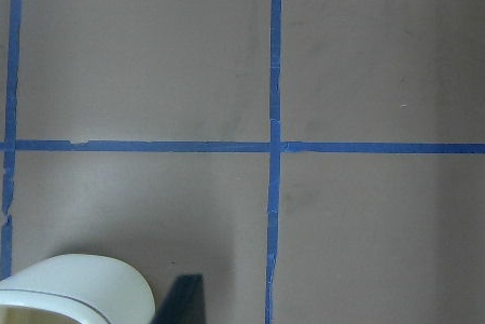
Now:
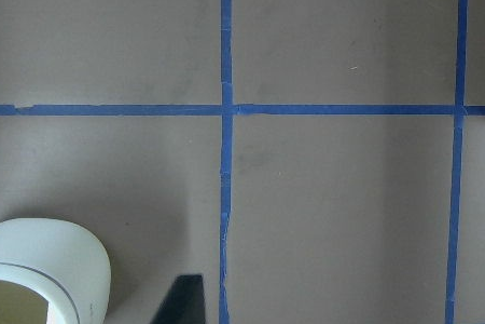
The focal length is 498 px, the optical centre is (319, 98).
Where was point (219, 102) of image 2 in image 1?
[267, 139]
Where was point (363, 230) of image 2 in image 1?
[415, 277]
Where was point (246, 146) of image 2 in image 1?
[293, 184]
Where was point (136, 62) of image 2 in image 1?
[187, 99]
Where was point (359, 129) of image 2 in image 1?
[409, 168]
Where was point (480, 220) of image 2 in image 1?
out of view
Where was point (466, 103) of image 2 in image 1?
out of view
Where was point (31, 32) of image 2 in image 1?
[90, 71]
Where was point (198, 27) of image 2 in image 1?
[248, 65]
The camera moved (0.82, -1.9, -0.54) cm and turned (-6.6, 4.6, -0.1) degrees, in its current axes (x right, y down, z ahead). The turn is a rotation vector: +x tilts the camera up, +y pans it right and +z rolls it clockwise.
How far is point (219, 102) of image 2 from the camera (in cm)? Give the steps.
Same point in image 1: (267, 139)
Lens distortion: small
Without the rotation = (267, 139) rotated by (6.6, -4.6, 0.1) degrees = (226, 82)
Shift in y = 82 - 102 = -20 px
Pixels from centre = 82 - 98 = -16 px
Depth = (focal length × move down - pixels from centre × move ahead) / shift = (498 × (-1.9) - (-16) × (-0.54)) / (-20) = (-946.2 - 8.64) / (-20) = -954.84 / (-20) = 47.7 cm
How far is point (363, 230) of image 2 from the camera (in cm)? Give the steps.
Same point in image 1: (415, 277)
Lens distortion: small
Without the rotation = (415, 277) rotated by (6.6, -4.6, 0.1) degrees = (371, 213)
Shift in y = 213 - 230 = -17 px
Pixels from centre = 213 - 98 = 115 px
Depth = (focal length × move down - pixels from centre × move ahead) / shift = (498 × (-1.9) - 115 × (-0.54)) / (-17) = (-946.2 - (-62.1)) / (-17) = -884.1 / (-17) = 52.0 cm
